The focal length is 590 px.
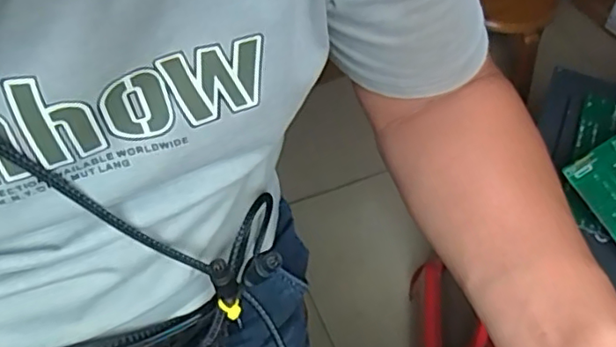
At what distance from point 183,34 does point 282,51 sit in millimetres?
44

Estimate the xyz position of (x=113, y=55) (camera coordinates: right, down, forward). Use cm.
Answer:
(-7.4, -4.5, 23.0)

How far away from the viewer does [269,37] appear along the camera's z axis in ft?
0.814

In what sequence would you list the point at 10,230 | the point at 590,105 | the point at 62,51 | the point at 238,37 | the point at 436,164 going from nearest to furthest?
1. the point at 62,51
2. the point at 238,37
3. the point at 10,230
4. the point at 436,164
5. the point at 590,105

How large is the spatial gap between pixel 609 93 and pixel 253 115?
1.868 feet

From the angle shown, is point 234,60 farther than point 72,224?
No

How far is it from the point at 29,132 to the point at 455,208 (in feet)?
0.709

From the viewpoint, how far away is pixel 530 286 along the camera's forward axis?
0.933 feet

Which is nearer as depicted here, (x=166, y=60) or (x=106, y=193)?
(x=166, y=60)

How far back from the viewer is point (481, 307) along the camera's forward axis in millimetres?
310

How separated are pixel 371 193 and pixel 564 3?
84.5 centimetres

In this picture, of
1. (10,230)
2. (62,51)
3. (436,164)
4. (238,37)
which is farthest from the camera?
(436,164)

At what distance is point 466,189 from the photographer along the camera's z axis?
12.78 inches

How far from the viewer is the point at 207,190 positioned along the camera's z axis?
317 mm

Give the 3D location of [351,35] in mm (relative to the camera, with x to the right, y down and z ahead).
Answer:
(22, -70, 297)

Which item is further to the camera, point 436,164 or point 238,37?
point 436,164

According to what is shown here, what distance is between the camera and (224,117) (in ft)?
0.884

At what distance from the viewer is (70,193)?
0.272 meters

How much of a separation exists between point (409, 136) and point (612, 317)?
15.5 cm

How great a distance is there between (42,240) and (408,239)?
92.5 centimetres

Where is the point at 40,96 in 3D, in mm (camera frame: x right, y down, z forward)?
(-102, -30, 232)

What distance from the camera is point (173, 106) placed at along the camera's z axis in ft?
0.853

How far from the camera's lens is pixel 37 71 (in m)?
0.225
